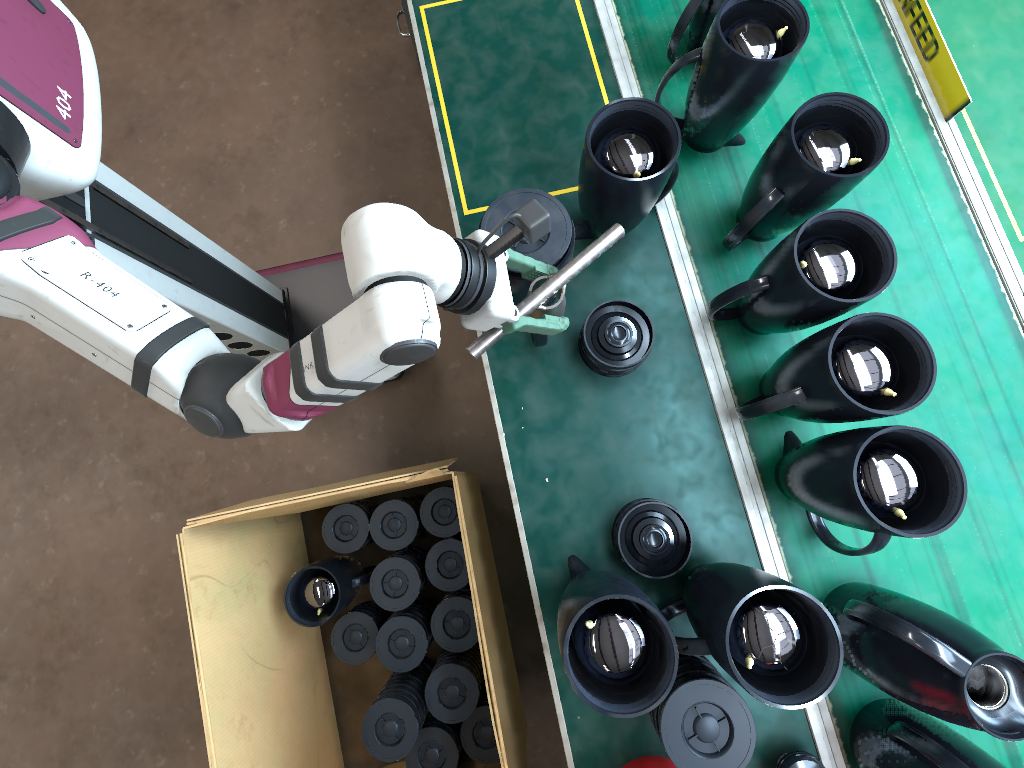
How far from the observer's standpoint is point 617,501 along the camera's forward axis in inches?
30.24

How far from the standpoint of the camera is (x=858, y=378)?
0.588 metres

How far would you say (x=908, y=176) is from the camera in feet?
2.784

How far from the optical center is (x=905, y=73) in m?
0.885

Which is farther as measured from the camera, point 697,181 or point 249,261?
point 249,261

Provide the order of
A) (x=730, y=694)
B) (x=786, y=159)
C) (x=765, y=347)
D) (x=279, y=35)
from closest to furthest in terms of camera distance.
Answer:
(x=730, y=694) < (x=786, y=159) < (x=765, y=347) < (x=279, y=35)

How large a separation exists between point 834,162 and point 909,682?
67.2 cm

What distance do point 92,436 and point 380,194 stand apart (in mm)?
1282

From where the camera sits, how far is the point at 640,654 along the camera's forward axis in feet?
1.780

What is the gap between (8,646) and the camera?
1456 millimetres

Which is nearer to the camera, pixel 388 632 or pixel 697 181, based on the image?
pixel 697 181

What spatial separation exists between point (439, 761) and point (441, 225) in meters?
1.539

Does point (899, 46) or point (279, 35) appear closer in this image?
point (899, 46)

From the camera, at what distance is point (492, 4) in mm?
948

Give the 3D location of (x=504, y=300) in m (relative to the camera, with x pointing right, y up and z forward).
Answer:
(-0.007, 0.078, 0.431)

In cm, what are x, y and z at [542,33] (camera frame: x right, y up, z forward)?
(6.1, 70.5, 93.2)

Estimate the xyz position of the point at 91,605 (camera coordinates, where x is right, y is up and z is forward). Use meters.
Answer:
(-1.332, -0.702, 1.468)

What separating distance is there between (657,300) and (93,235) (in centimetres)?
92.8

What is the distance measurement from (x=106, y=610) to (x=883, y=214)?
2291mm

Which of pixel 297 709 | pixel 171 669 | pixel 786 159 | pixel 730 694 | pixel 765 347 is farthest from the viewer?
pixel 171 669

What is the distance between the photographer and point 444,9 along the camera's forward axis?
37.42 inches

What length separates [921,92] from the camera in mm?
876

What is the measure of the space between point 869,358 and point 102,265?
2.800ft
